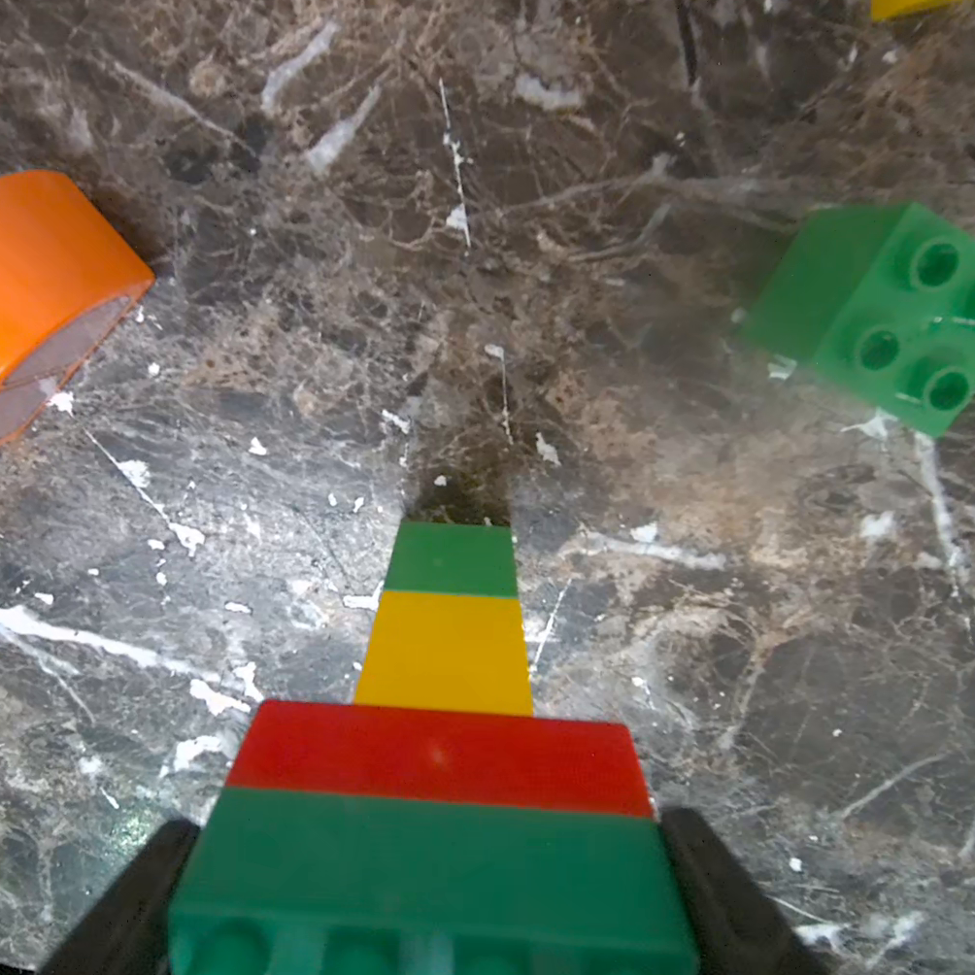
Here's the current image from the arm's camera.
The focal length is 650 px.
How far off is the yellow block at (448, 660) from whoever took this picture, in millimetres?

128 millimetres.

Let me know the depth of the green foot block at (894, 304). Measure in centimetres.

12 centimetres.

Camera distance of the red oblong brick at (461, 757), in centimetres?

10 centimetres.

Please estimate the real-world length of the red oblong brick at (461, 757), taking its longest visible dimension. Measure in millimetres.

62 millimetres.

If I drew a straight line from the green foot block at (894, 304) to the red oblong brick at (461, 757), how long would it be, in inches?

4 inches.

